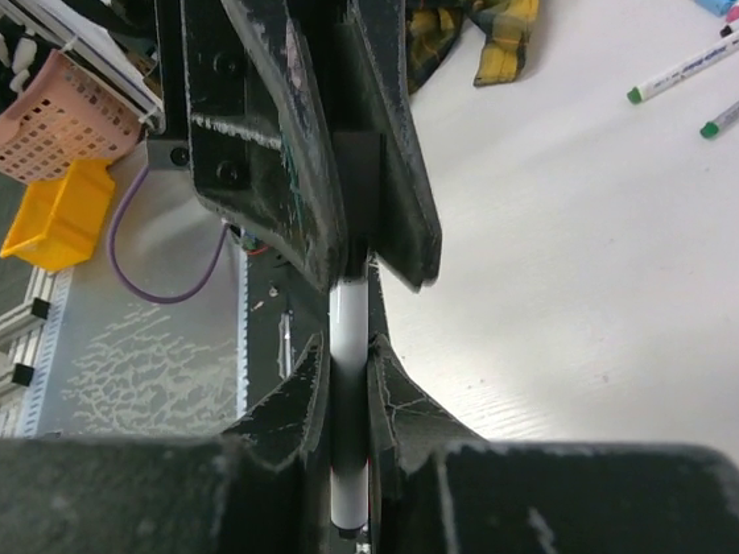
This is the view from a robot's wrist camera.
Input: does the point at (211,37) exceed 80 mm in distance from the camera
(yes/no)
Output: yes
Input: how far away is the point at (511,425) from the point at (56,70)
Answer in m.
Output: 0.768 m
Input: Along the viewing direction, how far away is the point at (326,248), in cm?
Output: 9.7 cm
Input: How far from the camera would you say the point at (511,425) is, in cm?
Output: 36.3 cm
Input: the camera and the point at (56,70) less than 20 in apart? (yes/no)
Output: no
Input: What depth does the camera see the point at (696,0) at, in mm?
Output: 438 mm
